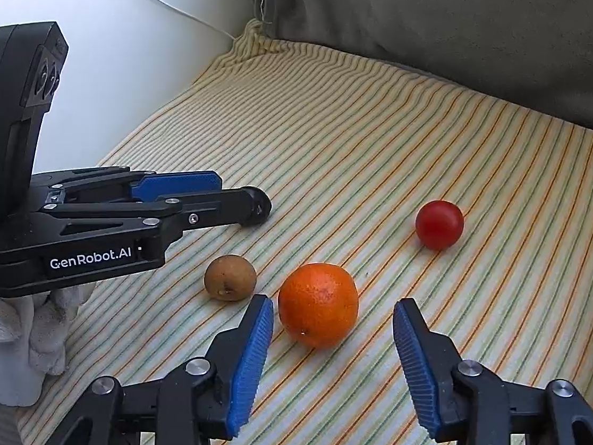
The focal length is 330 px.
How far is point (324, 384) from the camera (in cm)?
13.2
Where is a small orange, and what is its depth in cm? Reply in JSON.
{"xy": [318, 304], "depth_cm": 12.6}
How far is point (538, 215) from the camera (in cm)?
16.1
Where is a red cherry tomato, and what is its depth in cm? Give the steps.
Pixel: (439, 224)
Edges: (430, 202), (449, 246)
Size in the image = √((449 - 430)² + (246 - 202)²) = 48 px
Actual size ≈ 2.4 cm
Distance = focal length · actual size / size in the image = 330 · 2.4 / 48 = 16.5 cm
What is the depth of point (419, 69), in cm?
27.7
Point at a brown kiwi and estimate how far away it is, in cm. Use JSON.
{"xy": [230, 277], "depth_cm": 15.9}
